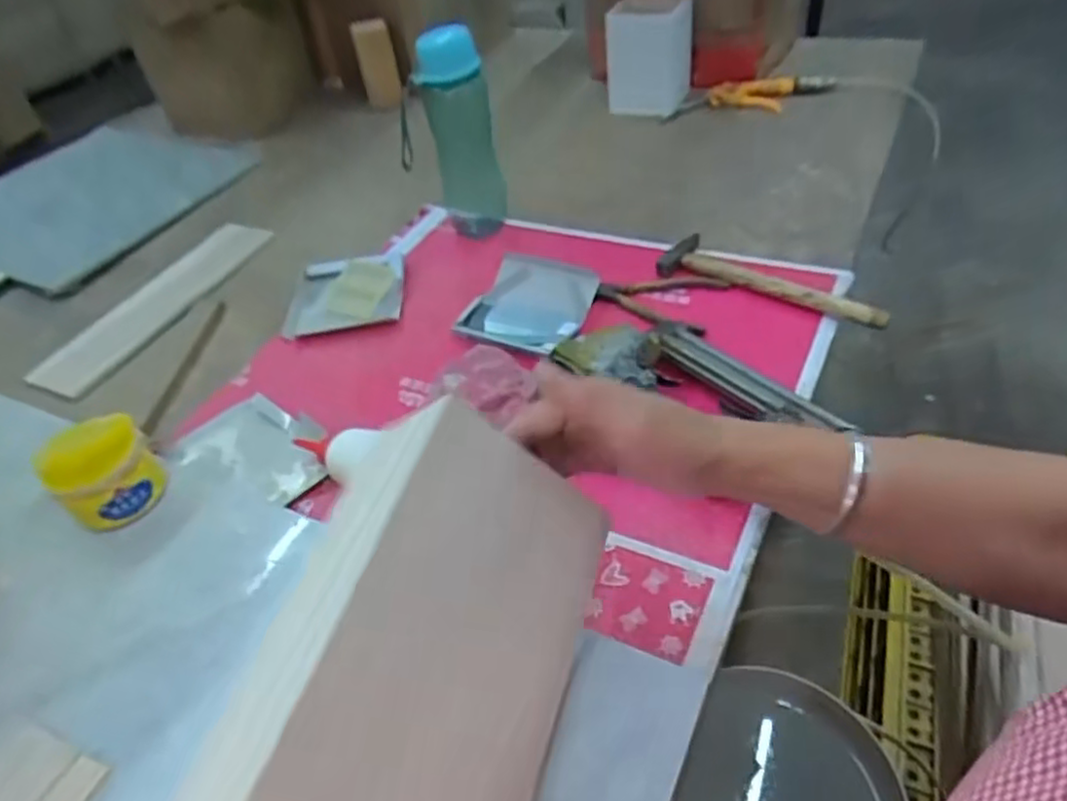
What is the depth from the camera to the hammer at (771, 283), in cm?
75.3
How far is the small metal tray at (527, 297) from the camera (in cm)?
77.2
